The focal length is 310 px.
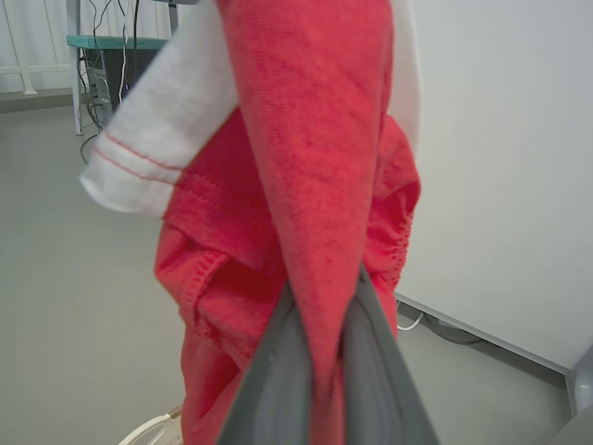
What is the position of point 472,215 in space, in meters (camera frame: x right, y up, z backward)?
(0.349, 0.014, -0.563)

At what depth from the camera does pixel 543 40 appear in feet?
1.32

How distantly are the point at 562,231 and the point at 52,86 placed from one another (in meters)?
2.92

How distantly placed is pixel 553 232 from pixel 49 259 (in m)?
1.23

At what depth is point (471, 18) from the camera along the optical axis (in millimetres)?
445

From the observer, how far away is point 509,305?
58.7cm

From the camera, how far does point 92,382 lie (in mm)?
603

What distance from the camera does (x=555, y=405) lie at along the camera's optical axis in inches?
22.60

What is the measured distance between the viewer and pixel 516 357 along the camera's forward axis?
0.67 metres

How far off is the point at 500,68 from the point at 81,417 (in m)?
0.92

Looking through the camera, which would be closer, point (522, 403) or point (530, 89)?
point (530, 89)

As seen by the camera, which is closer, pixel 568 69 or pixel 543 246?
pixel 568 69

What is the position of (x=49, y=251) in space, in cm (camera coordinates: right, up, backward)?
(-71.3, -8.3, -93.2)

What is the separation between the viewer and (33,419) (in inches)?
21.25

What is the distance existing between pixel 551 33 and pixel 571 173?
22.2 cm

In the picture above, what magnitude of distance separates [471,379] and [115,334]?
795mm

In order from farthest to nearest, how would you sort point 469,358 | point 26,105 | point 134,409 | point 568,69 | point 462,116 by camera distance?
point 26,105 → point 469,358 → point 134,409 → point 462,116 → point 568,69

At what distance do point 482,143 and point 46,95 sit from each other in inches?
107.84

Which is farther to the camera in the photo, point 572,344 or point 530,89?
point 572,344

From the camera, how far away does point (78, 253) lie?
92.8cm

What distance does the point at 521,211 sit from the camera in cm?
50.7

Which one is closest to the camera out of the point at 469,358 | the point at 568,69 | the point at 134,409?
the point at 568,69

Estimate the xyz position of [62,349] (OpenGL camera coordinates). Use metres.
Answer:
(-0.483, -0.263, -0.662)
